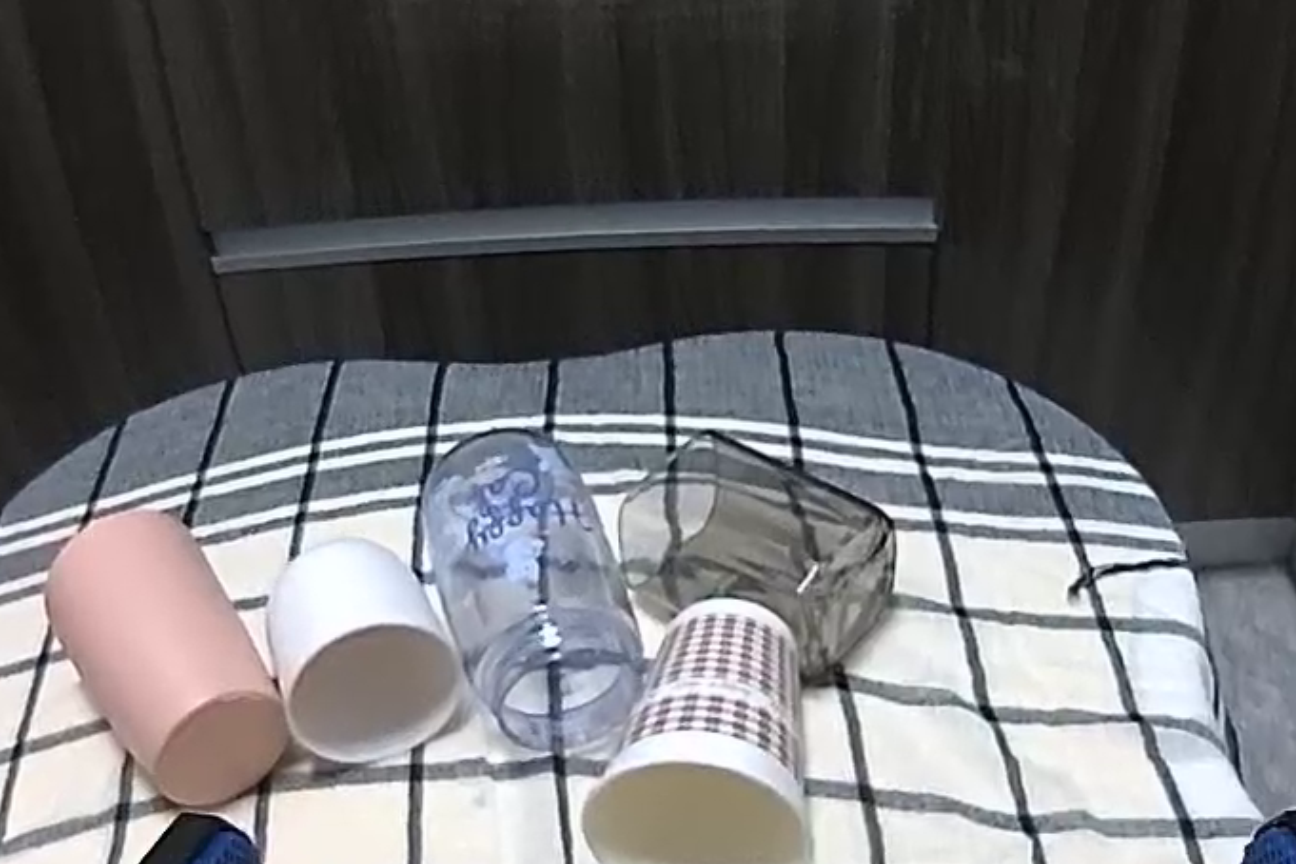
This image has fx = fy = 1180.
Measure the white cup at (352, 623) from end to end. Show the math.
True span ≈ 8.3 cm
Edges: (329, 542), (391, 755)
Span in pixels = sqrt((391 - 329)^2 + (755 - 542)^2) = 222 px
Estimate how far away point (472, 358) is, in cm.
94.2
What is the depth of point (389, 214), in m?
0.864
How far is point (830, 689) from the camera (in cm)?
44.6
